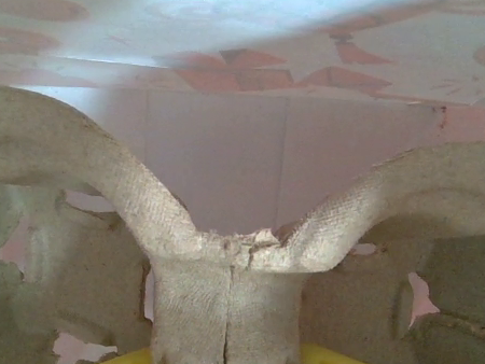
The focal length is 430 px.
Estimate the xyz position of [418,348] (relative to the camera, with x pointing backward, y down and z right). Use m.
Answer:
(-0.127, 0.050, 0.053)

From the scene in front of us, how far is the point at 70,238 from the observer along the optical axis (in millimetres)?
109

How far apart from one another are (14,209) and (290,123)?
0.134 metres

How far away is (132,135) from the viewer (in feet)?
0.669

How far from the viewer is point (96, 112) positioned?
203 mm

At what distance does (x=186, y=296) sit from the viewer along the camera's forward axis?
6.7 centimetres

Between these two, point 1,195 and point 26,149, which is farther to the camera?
point 1,195

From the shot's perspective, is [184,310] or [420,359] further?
[420,359]

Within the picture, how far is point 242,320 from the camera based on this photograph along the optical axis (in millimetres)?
67

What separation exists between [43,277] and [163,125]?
0.355ft

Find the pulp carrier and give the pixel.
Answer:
[228,294]

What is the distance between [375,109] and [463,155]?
14.5 cm

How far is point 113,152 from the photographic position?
6.4cm

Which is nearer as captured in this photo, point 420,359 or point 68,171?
point 68,171

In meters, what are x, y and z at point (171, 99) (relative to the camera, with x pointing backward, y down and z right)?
(-0.205, -0.039, -0.034)

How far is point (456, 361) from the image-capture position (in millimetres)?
117

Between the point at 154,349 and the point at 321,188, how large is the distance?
0.152 m

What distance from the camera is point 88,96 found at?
20.1cm
